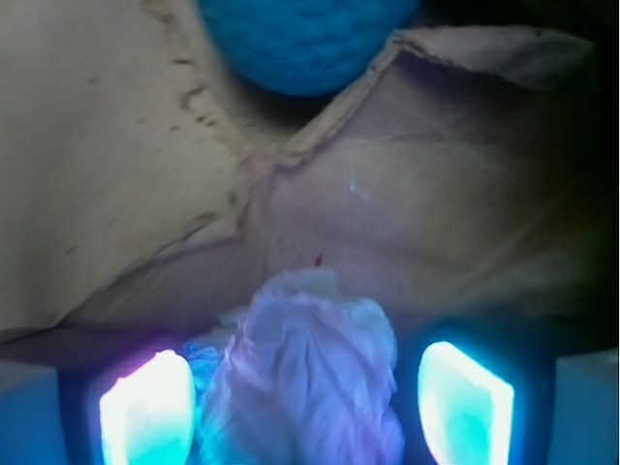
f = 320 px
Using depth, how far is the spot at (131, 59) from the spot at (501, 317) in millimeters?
103

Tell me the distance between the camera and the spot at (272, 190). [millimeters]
68

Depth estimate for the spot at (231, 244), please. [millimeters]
74

